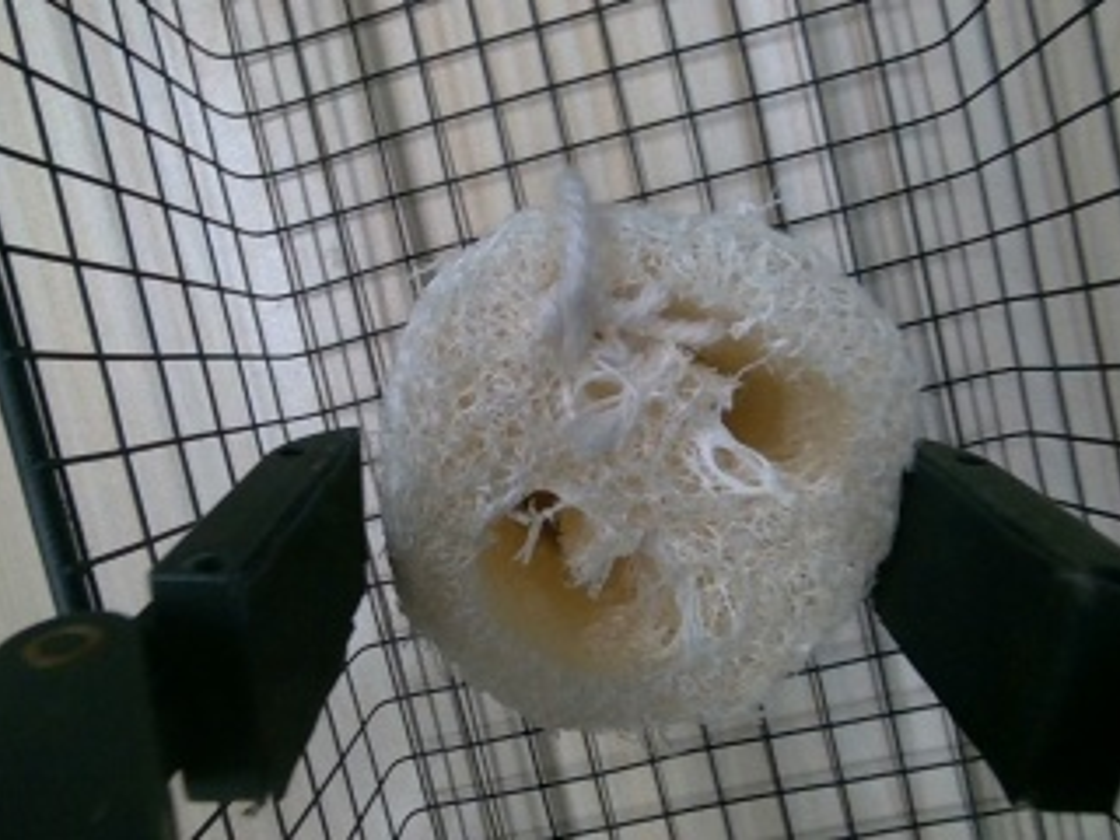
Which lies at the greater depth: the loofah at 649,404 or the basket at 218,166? The basket lies farther out.
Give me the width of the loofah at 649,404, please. Roughly 5.1 cm.
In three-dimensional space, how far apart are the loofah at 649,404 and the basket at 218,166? Just about 13.4 cm.
